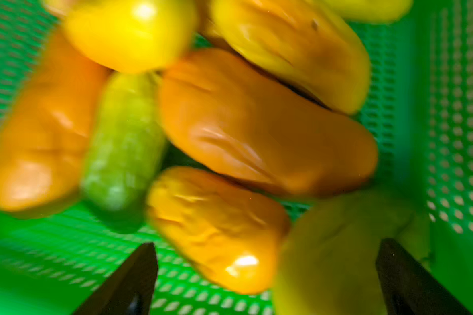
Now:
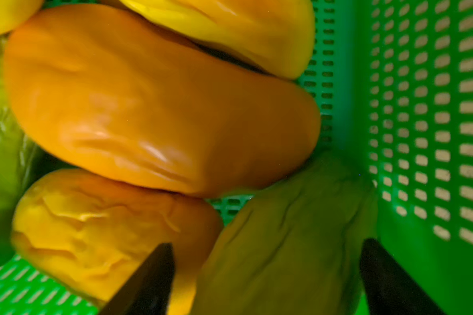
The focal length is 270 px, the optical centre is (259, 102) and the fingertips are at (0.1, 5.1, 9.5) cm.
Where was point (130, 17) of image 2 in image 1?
[239, 58]
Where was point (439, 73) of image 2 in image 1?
out of view
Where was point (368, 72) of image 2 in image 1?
[427, 106]
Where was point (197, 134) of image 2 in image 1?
[283, 144]
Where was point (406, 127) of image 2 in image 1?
[460, 153]
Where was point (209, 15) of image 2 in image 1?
[289, 61]
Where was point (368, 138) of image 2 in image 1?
[426, 163]
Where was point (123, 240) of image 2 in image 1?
[216, 219]
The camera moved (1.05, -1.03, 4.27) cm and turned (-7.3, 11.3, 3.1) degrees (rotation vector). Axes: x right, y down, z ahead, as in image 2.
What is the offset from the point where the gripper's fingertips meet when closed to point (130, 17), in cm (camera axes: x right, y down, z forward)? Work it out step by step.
Match in image 1: (239, 58)
Lens distortion: small
With the camera's turn undone = (239, 58) rotated by (7.3, -11.3, -3.1) degrees = (179, 22)
Shift in x = 179 − 130 = 49 px
Pixels from centre = 179 − 259 = -80 px
Depth = (focal length × move right − pixels from centre × move ahead) ÷ shift = (270 × 1.05 − (-80) × 4.27) ÷ 49 = (283.5 − (-341.6)) ÷ 49 = 625.1 ÷ 49 = 12.8 cm
Right of the camera ≈ -6.2 cm
Down from the camera ≈ -3.8 cm
From the fingertips = (right, down, depth) − fingertips = (-6.2, -3.8, 12.8) − (0.1, 5.1, 9.5) = (-6.3, -8.9, 3.3) cm
Would the fingertips close on that exact spot? no
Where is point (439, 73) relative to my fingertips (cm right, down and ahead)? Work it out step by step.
Match in image 1: out of view, so can't triangulate
Depth ≈ 11.2 cm
Right of the camera = (x − centre x) × depth ÷ focal length = (439 − 259) × 11.2 ÷ 270 = 7.5 cm
Down from the camera = (y − centre y) × depth ÷ focal length = (73 − 102) × 11.2 ÷ 270 = -1.2 cm
From the fingertips = (right, down, depth) − fingertips = (7.5, -1.2, 11.2) − (0.1, 5.1, 9.5) = (7.4, -6.3, 1.7) cm
Would the fingertips close on that exact spot? no
